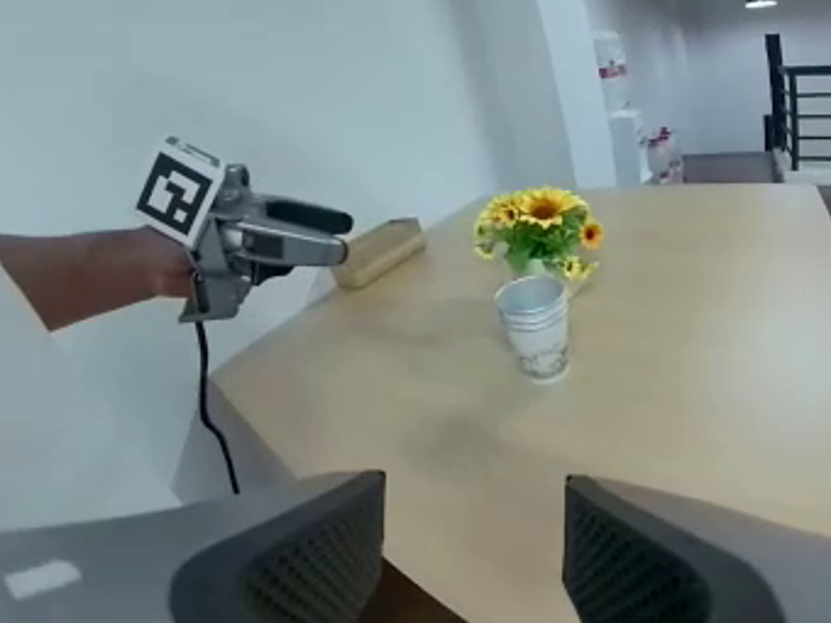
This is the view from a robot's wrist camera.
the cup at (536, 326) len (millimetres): 113
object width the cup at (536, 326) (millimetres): 69
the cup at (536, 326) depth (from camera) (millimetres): 371
